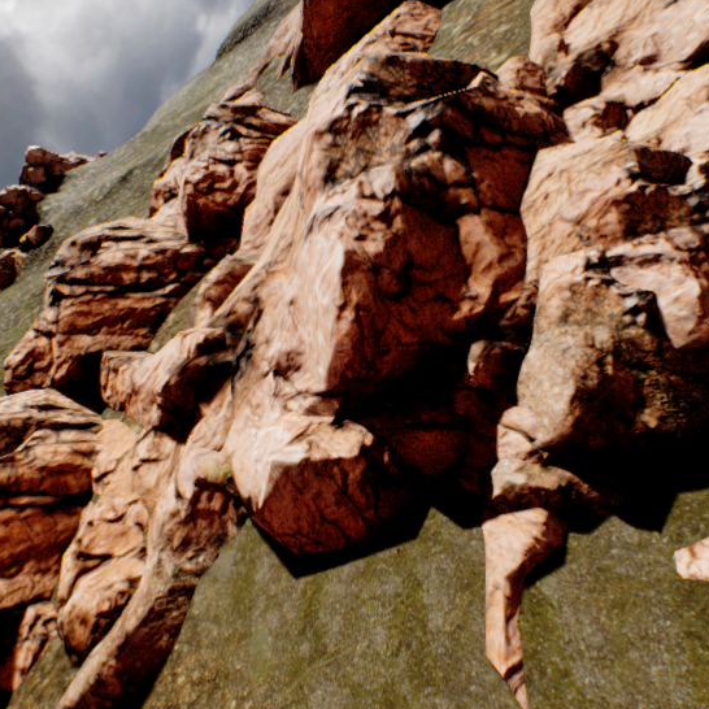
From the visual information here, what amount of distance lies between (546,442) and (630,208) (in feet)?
20.2

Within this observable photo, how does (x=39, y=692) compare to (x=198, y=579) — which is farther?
(x=39, y=692)

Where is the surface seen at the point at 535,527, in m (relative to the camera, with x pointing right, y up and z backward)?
(4.25, -4.07, -9.51)

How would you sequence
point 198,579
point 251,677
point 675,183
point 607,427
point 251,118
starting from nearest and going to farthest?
point 607,427, point 675,183, point 251,677, point 198,579, point 251,118

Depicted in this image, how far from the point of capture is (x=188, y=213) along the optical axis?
3105cm

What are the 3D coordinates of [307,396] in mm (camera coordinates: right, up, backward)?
(-1594, -1449, -14084)

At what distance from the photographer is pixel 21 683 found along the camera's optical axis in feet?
55.6

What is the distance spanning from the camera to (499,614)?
9040 mm

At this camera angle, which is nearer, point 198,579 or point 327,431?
point 327,431

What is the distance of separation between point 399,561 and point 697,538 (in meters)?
6.78

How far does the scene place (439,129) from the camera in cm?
1379

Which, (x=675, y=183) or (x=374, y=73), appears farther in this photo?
(x=374, y=73)

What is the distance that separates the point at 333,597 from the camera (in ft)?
38.4

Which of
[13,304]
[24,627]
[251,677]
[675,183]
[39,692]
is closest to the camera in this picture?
[675,183]

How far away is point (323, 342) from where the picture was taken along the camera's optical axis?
12830 millimetres

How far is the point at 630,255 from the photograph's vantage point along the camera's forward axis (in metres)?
10.1

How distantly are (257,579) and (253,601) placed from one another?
2.10 feet

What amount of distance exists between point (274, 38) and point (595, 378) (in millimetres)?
69009

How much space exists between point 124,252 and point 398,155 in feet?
82.8

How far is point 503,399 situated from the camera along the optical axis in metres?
11.6

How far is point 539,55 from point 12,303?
67367 mm

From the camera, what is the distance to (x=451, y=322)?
12.1m

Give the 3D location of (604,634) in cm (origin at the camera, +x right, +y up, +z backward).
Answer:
(508, -568, -813)
